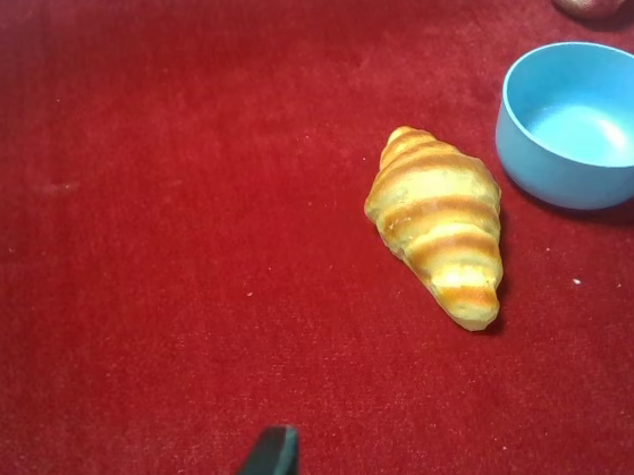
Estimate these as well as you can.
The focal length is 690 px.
Measure how far point (292, 23) and the croissant located at (438, 226) are from each other.
=> 24 cm.
What's the camera's distance to the blue bowl located at (589, 124)?
=> 46 cm.
What's the camera depth reading for point (538, 458)?
=> 34 cm.
From where the camera is, is point (620, 305) the more distant one compared to point (356, 28)? Write 1 for yes and 0 for no.
=> 0
